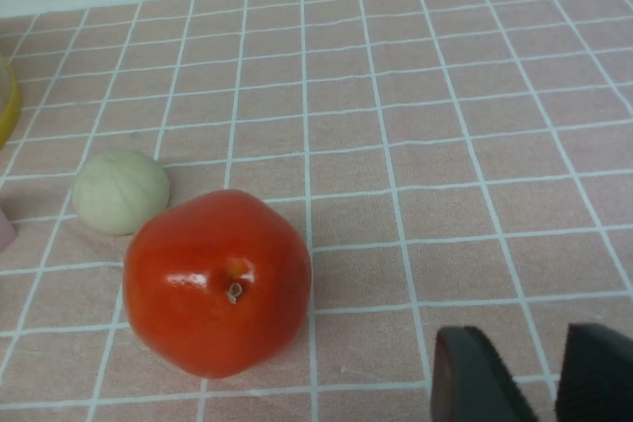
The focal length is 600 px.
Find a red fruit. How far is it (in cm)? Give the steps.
Position in the image: (216, 265)
Edges: (131, 325), (304, 243)
Apparent size = sqrt((304 - 131)^2 + (325 - 243)^2) = 191 px
Actual size: about 7.8 cm
Depth = focal length * actual size / apparent size = 600 * 7.8 / 191 = 24.5 cm
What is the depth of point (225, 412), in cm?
26.1
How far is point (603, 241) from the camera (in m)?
0.29
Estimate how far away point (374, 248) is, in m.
0.31
